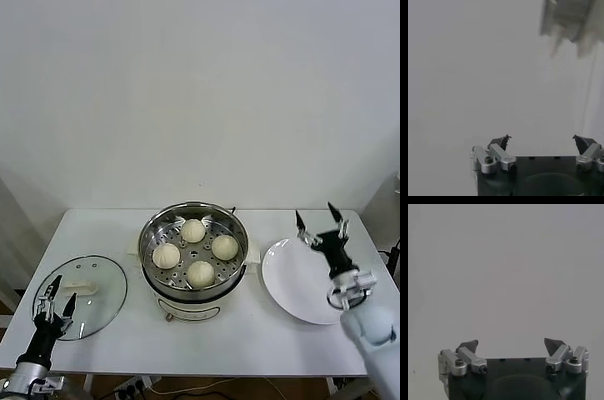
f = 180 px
1. how far away is point 584,8 from the camera in this shot
Around 25.6 centimeters.
2. Point 560,58 from point 454,163, distance?
48.7 centimeters
3. Camera-to-point 507,119 range?
Around 57.6 centimeters.
4. the camera and point 542,109 more than 100 centimeters apart?
No.
5. Find the distance between point 484,19 and the camera.
55.3 centimeters or so.
6. Give the depth of point 454,163 relative to the camera.
The depth is 58.9 centimeters.
7. Please tell me the depth of point 433,154 as seen from the camera.
About 58.7 centimeters.
